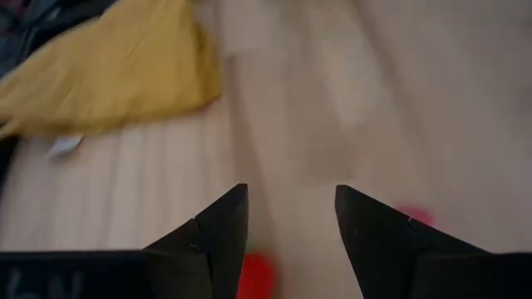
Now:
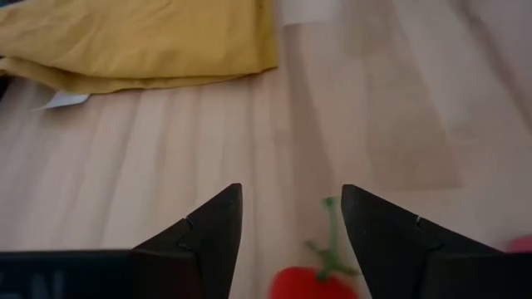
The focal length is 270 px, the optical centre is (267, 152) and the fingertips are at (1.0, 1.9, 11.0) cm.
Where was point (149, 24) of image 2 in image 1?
[118, 74]
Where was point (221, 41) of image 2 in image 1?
[173, 83]
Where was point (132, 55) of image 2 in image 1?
[108, 103]
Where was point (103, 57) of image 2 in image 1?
[87, 108]
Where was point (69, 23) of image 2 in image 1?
[55, 84]
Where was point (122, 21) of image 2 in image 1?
[97, 74]
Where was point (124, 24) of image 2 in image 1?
[99, 76]
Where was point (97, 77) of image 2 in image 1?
[85, 125]
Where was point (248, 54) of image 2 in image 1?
[194, 91]
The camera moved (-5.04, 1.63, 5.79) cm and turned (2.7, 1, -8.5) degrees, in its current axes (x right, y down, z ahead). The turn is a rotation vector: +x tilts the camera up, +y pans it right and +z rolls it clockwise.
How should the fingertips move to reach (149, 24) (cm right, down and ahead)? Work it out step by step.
In image 1: (118, 74)
Lens distortion: small
With the camera's turn undone = (118, 74) rotated by (-2.7, -1, 8.5) degrees = (126, 66)
Shift in y = 66 - 24 = 42 px
Pixels from centre = 66 - 152 = -86 px
Depth = (focal length · move down - pixels from centre · move ahead) / shift = (270 · 1.63 - (-86) · 5.79) / 42 = (440.1 - (-497.94)) / 42 = 938.04 / 42 = 22.3 cm
Right of the camera ≈ -9.9 cm
Down from the camera ≈ -10.7 cm
Offset = (right, down, depth) - fingertips = (-9.9, -10.7, 22.3) - (1.0, 1.9, 11.0) = (-10.9, -12.6, 11.3) cm
Between the fingers? no
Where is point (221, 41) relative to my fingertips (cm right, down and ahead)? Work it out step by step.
In image 1: (173, 83)
Lens distortion: small
With the camera's turn undone = (173, 83) rotated by (-2.7, -1, 8.5) degrees = (179, 83)
Shift in x = 179 - 221 = -42 px
Pixels from centre = 179 - 267 = -88 px
Depth = (focal length · move right - pixels from centre · move ahead) / shift = (270 · (-5.04) - (-88) · 5.79) / (-42) = (-1360.8 - (-509.52)) / (-42) = -851.28 / (-42) = 20.3 cm
Right of the camera = (x - centre x) · depth / focal length = (221 - 267) · 20.3 / 270 = -3.5 cm
Down from the camera = (y - centre y) · depth / focal length = (41 - 152) · 20.3 / 270 = -8.3 cm
Offset = (right, down, depth) - fingertips = (-3.5, -8.3, 20.3) - (1.0, 1.9, 11.0) = (-4.5, -10.2, 9.3) cm
Between the fingers? no
